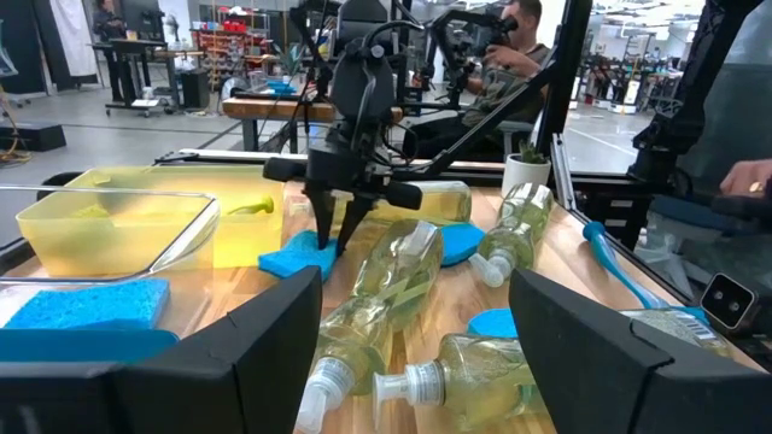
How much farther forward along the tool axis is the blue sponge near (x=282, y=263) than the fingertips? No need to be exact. approx. 297 mm
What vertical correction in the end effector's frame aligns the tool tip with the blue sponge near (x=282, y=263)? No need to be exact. down by 139 mm
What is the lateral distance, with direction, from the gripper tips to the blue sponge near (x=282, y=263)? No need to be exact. left by 129 mm
